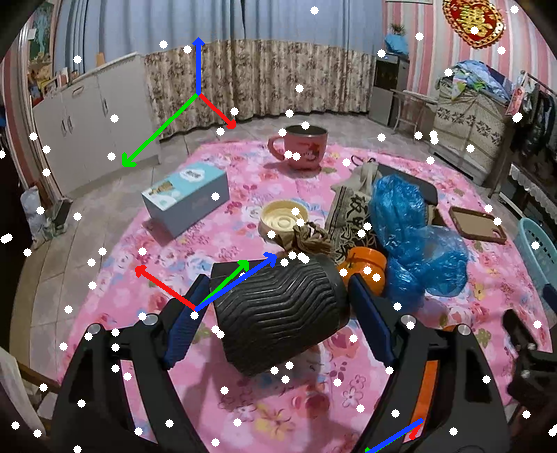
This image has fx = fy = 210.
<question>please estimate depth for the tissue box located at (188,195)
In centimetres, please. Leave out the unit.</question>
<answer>24.7</answer>
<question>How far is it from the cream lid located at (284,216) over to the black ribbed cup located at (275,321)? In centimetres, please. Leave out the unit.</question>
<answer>19.0</answer>
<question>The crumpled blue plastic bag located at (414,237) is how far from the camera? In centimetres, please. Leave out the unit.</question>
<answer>16.8</answer>
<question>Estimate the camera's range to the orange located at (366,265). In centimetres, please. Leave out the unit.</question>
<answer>17.4</answer>
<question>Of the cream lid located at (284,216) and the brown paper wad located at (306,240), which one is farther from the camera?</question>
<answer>cream lid</answer>
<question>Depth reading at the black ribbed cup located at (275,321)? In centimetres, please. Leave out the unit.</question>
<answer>9.4</answer>
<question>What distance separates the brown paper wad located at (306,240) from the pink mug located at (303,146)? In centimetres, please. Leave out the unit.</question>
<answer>20.0</answer>
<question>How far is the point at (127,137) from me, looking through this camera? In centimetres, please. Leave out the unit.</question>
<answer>122.8</answer>
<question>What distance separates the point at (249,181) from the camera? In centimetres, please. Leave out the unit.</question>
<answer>35.2</answer>
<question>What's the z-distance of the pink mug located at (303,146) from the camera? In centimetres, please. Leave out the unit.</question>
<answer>34.2</answer>
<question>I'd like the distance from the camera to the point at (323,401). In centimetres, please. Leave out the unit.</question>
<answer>12.0</answer>
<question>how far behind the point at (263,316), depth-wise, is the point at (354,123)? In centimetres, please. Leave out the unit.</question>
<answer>220.3</answer>
